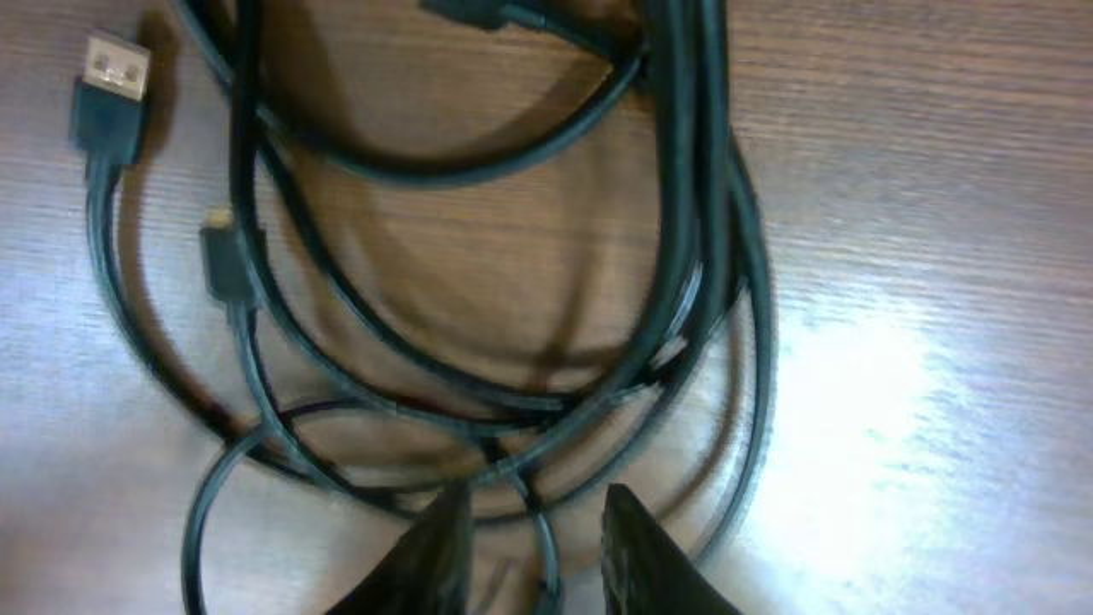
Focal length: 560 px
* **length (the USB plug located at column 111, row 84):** 3.3 centimeters
